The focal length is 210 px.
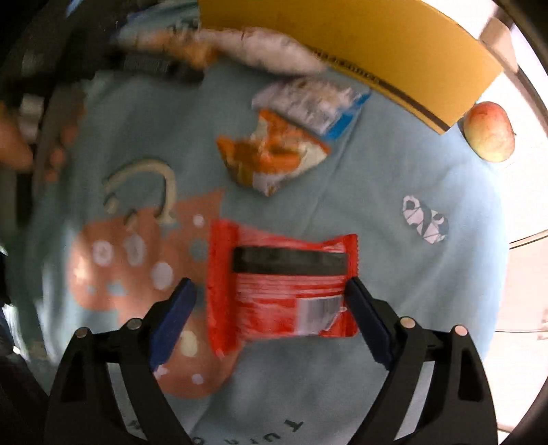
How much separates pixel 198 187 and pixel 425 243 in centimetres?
16.6

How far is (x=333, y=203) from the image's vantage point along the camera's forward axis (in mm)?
132

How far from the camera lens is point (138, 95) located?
0.508ft

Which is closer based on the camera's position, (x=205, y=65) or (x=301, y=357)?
(x=301, y=357)

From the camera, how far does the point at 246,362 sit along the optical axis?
0.337 ft

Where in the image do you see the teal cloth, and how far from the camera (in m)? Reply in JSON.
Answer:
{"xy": [411, 291], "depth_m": 0.115}

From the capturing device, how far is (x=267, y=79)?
16.1cm

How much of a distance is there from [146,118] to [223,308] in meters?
0.17

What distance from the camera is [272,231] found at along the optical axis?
12.6cm

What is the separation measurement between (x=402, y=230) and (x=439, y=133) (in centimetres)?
13.6

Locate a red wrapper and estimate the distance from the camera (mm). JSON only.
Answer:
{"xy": [281, 284], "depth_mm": 90}

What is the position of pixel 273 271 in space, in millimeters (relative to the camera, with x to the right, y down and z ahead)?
(1, 21, 89)

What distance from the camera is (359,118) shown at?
0.15 metres

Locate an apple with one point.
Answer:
[490, 132]

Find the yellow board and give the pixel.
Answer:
(377, 41)

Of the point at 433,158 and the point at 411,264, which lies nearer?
the point at 411,264

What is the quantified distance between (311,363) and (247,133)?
0.524 feet

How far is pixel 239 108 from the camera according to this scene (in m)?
0.15

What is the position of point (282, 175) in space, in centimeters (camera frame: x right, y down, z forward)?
(0.6, -2.7, 11.5)

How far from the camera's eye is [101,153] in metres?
0.14
